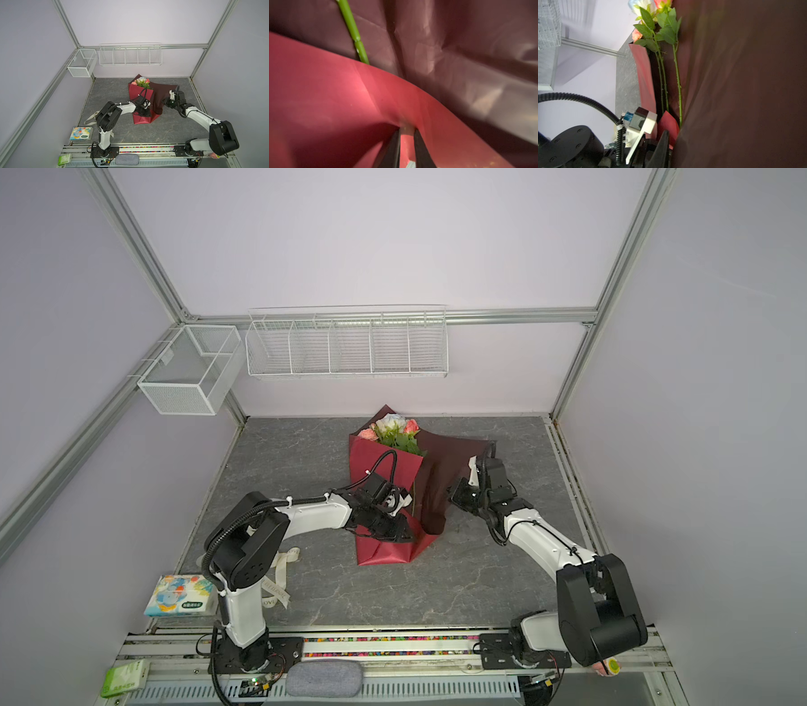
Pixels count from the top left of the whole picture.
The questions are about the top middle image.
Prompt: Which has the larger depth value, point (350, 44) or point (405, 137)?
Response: Point (405, 137)

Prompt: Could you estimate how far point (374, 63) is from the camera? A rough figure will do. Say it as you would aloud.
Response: Seven centimetres

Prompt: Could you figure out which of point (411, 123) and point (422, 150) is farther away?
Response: Point (411, 123)

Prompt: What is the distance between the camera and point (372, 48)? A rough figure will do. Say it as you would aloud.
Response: Seven centimetres

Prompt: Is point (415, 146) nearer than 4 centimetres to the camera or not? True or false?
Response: False

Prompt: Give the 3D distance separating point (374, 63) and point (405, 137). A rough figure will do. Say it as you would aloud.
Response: Seven centimetres

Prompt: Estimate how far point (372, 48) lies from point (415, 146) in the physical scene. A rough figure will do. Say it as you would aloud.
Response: Eight centimetres

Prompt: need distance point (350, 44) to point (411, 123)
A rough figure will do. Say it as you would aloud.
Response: Eight centimetres

